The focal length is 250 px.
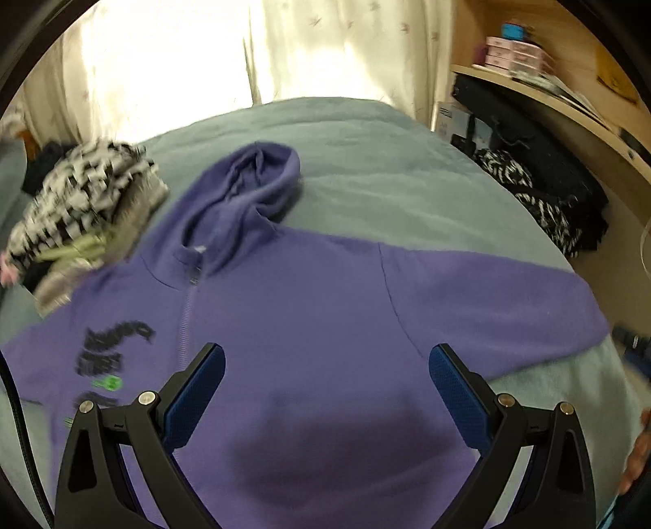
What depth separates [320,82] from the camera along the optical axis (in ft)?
2.881

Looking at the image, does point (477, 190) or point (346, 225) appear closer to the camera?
point (346, 225)

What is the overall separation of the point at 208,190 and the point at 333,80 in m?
0.900

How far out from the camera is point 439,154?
51.7 cm

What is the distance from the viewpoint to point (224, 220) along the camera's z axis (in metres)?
0.297

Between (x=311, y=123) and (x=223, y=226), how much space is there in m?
0.537

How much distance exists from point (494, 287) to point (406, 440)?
0.213m

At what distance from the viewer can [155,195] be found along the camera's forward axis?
1.317 ft

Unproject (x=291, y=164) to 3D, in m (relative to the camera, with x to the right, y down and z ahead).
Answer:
(-0.053, -0.183, 0.381)

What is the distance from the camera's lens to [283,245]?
0.321 metres

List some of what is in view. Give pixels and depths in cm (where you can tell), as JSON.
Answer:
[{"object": "wooden shelf", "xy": [557, 106]}, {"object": "grey-blue bed", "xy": [366, 171], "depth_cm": 45.4}, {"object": "purple zip hoodie", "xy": [309, 318], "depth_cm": 25.1}]

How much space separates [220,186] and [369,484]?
1.491ft

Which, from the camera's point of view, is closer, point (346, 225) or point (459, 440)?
point (459, 440)

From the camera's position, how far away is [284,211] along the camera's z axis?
1.236ft

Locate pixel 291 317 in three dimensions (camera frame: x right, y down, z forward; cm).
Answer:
(-3.3, 4.2, 25.4)

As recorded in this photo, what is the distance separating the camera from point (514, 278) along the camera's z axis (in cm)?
26.7

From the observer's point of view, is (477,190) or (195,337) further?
(477,190)

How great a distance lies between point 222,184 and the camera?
1.282ft
